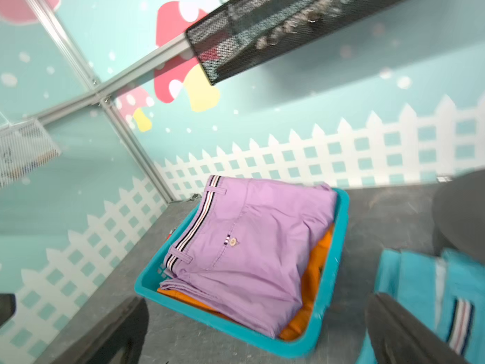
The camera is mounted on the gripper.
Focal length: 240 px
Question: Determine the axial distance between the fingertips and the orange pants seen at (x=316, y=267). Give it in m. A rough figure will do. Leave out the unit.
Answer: 0.20

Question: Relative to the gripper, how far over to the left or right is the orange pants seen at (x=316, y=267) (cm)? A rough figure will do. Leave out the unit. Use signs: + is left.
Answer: -9

